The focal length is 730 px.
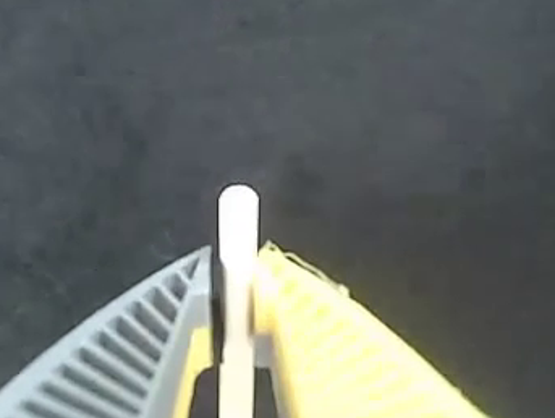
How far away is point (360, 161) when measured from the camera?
5.10 inches

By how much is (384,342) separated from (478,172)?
0.138 feet

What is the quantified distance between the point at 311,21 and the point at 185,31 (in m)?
0.020

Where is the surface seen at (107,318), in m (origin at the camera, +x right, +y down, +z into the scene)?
(-0.024, 0.016, 0.106)

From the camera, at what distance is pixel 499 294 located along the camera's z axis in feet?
0.474

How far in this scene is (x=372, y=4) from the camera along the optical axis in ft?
0.383

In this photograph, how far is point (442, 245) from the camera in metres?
0.139

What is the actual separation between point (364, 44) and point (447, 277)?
4.9 centimetres

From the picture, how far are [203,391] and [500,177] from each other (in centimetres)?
7.1

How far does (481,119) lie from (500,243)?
0.026 metres

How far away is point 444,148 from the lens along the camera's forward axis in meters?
0.129

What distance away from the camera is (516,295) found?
0.475 ft

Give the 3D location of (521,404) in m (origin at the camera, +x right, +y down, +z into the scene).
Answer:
(0.050, 0.040, 0.157)

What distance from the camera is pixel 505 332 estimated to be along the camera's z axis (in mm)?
149

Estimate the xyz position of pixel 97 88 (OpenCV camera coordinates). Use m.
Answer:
(-0.030, -0.020, 0.120)

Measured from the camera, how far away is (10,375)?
147mm

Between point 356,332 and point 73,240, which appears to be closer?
point 356,332

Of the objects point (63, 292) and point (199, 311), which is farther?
point (63, 292)

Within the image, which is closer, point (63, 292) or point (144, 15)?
point (144, 15)

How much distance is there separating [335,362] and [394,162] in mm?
41

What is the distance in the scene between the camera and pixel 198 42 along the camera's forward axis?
0.387ft
